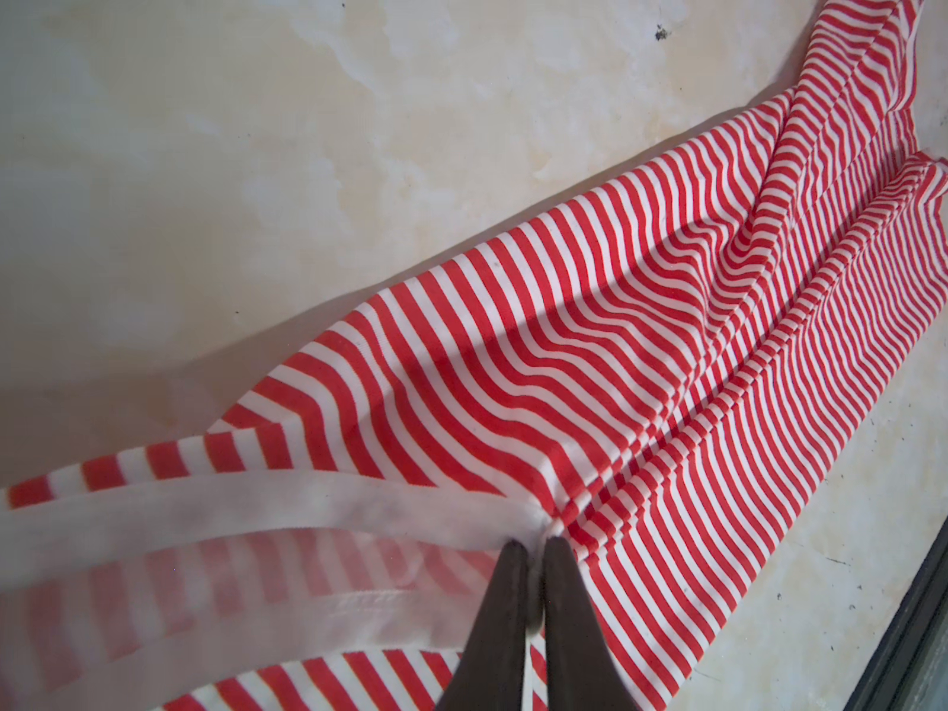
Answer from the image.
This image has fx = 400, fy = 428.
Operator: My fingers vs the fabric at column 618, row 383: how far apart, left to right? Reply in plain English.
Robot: Should be 3.6cm to the right.
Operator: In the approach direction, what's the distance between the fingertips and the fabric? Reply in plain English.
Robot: 7.4cm along the approach axis.
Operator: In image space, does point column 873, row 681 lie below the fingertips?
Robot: Yes.
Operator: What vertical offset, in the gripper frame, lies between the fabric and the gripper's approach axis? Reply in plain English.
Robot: 0.3cm up in the wrist view.
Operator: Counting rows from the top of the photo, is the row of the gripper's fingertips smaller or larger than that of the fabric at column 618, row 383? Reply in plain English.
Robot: The row number is larger for the gripper's fingertips.
